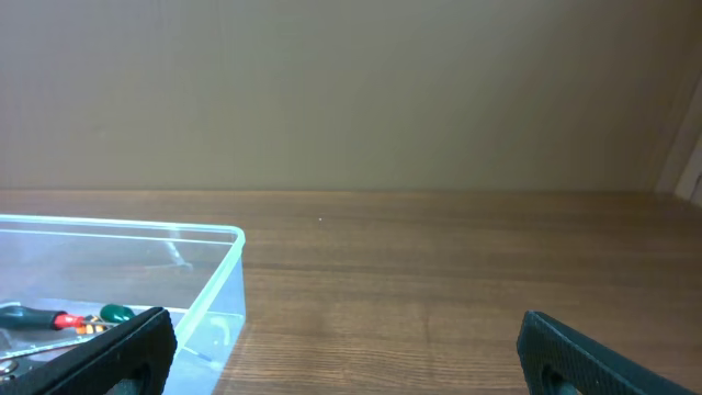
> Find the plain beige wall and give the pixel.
[351, 89]
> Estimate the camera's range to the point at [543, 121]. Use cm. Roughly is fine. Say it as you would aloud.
Fifty-seven centimetres
